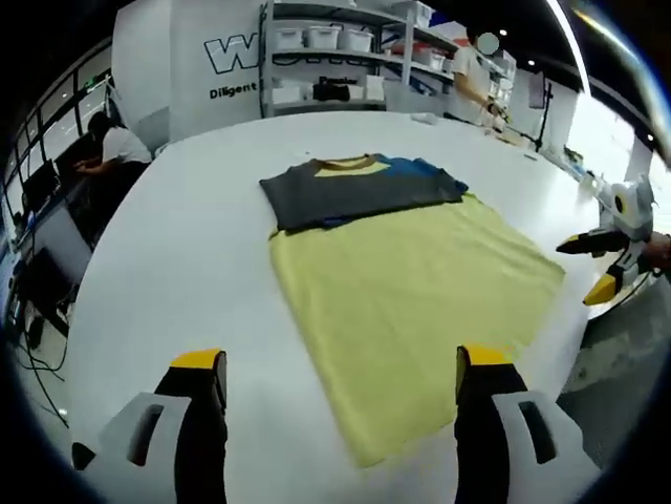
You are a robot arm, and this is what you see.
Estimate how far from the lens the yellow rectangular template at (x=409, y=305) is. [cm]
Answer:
19.0 centimeters.
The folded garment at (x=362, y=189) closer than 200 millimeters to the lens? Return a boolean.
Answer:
False
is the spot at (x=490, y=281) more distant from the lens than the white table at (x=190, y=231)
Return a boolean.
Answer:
False
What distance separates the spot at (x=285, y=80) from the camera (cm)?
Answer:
166.0 centimeters.
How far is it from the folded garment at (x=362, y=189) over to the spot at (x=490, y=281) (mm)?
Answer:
220 millimeters.
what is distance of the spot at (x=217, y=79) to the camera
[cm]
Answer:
153.5 centimeters.
